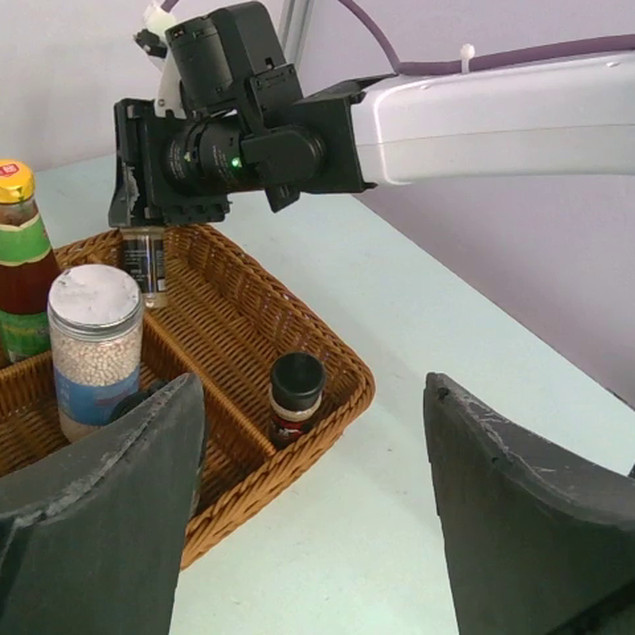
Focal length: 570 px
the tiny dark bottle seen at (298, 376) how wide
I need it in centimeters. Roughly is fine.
4 cm.
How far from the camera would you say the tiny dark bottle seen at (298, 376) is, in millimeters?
414 mm.
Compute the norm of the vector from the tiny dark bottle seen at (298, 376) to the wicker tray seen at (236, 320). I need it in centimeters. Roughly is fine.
19 cm.
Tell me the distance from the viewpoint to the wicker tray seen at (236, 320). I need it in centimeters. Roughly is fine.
58 cm.
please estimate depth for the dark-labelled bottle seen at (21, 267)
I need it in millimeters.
395 mm.
